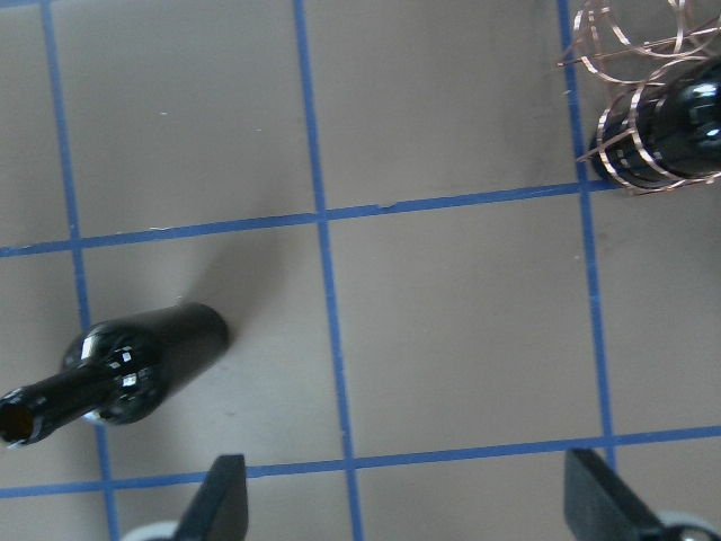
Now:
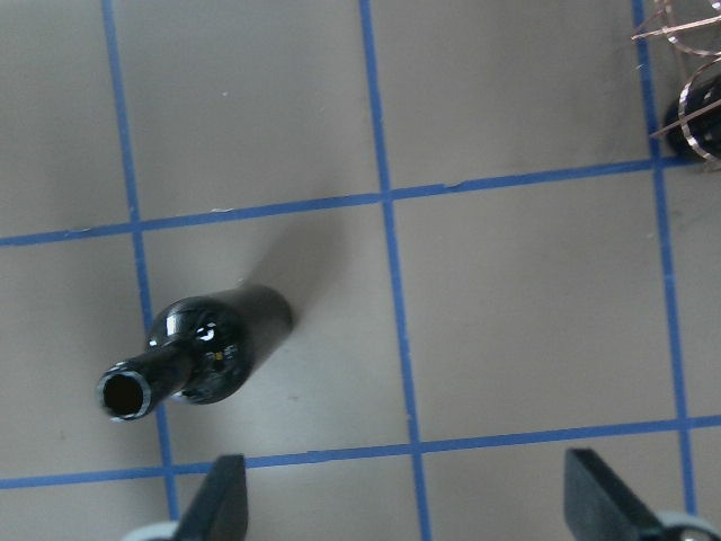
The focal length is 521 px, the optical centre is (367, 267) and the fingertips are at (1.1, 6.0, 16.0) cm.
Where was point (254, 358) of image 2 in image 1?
[171, 379]
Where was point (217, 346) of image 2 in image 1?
[132, 369]
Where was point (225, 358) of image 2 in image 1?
[140, 380]
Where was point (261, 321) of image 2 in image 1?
[183, 343]
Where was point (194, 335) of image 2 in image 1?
[107, 358]
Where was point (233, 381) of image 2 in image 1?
[151, 401]
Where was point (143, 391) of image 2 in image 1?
[34, 418]
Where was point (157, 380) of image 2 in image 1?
[56, 406]
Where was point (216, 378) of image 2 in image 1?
[131, 399]
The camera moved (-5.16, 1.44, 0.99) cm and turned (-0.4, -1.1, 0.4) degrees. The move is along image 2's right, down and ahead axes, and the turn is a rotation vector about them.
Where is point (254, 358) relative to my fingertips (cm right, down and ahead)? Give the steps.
Match in image 1: (171, 379)
Lens distortion: small
Corrected for the turn = (171, 379) rotated by (0.4, 1.1, -0.4) degrees = (183, 376)
Shift in x = 183 - 254 = -71 px
Pixels from centre = 183 - 367 = -184 px
Depth = (focal length * move right - pixels from centre * move ahead) / shift = (521 * (-5.16) - (-184) * 0.99) / (-71) = (-2688.36 - (-182.16)) / (-71) = -2506.2 / (-71) = 35.3 cm
Right of the camera = (x - centre x) * depth / focal length = (254 - 367) * 35.3 / 521 = -7.7 cm
Down from the camera = (y - centre y) * depth / focal length = (358 - 267) * 35.3 / 521 = 6.2 cm
Offset = (right, down, depth) - fingertips = (-7.7, 6.2, 35.3) - (1.1, 6.0, 16.0) = (-8.8, 0.2, 19.3) cm
Between the fingers? no
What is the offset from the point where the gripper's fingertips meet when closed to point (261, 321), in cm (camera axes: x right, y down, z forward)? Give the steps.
Match in image 1: (183, 343)
Lens distortion: small
Corrected for the turn = (183, 343) rotated by (0.4, 1.1, -0.4) degrees = (195, 340)
Shift in x = 195 - 261 = -66 px
Pixels from centre = 195 - 367 = -172 px
Depth = (focal length * move right - pixels from centre * move ahead) / shift = (521 * (-5.16) - (-172) * 0.99) / (-66) = (-2688.36 - (-170.28)) / (-66) = -2518.08 / (-66) = 38.2 cm
Right of the camera = (x - centre x) * depth / focal length = (261 - 367) * 38.2 / 521 = -7.8 cm
Down from the camera = (y - centre y) * depth / focal length = (321 - 267) * 38.2 / 521 = 4.0 cm
Offset = (right, down, depth) - fingertips = (-7.8, 4.0, 38.2) - (1.1, 6.0, 16.0) = (-8.9, -2.0, 22.2) cm
Between the fingers? no
